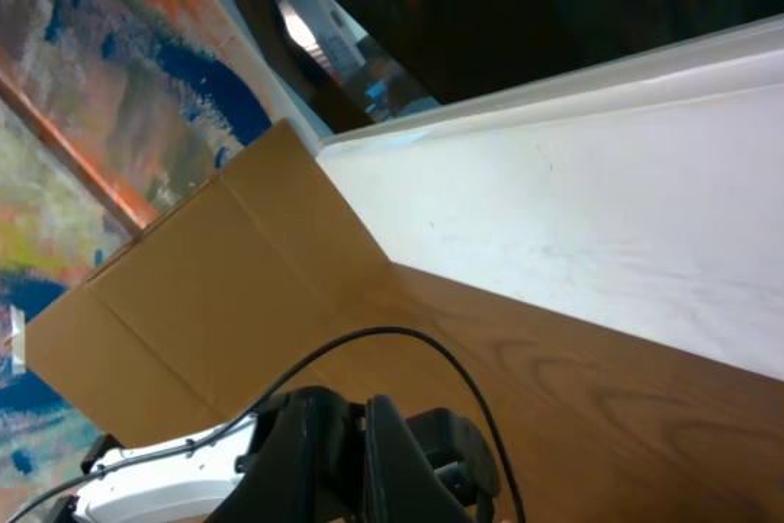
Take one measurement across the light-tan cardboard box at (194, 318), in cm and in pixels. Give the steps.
Actual span ≈ 80.3 cm
Opposite edges: (81, 410), (343, 200)
Span in the image = √((343 − 81)² + (410 − 200)²) = 336 px
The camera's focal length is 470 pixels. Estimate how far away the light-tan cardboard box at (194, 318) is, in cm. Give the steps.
Distance from the camera = focal length × actual span / span in the image = 470 × 80.3 / 336 = 112.3 cm
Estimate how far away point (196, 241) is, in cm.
111.6
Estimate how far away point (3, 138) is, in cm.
96.1
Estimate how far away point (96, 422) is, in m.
1.10
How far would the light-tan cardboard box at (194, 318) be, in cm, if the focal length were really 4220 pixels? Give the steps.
Distance from the camera = focal length × actual span / span in the image = 4220 × 80.3 / 336 = 1008.5 cm
